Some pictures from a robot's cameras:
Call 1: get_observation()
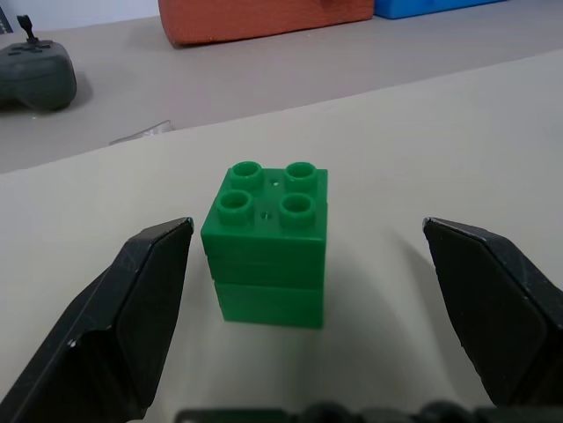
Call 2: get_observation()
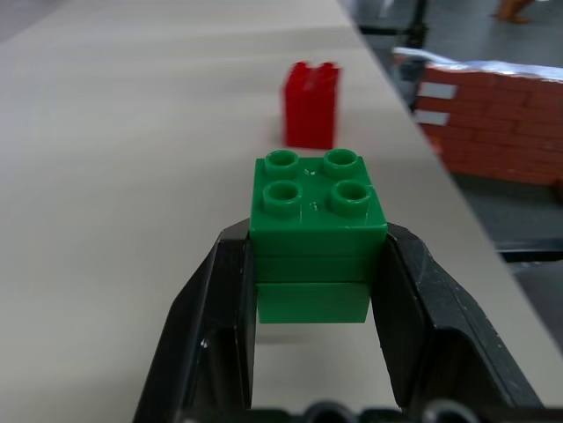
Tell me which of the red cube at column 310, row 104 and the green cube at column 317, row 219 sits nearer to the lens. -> The green cube
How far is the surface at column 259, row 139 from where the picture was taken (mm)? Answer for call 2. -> 218 mm
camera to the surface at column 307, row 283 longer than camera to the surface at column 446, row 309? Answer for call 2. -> Yes
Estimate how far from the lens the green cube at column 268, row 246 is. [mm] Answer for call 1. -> 83 mm
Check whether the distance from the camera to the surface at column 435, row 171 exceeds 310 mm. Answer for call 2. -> No
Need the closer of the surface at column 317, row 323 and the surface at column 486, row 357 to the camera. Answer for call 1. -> The surface at column 486, row 357
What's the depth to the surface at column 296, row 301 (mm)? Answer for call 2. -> 94 mm
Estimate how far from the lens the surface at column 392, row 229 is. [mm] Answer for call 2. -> 84 mm
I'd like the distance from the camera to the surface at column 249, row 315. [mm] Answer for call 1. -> 103 mm
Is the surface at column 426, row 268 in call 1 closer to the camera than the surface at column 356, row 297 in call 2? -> No
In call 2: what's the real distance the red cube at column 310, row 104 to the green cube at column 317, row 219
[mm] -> 127 mm
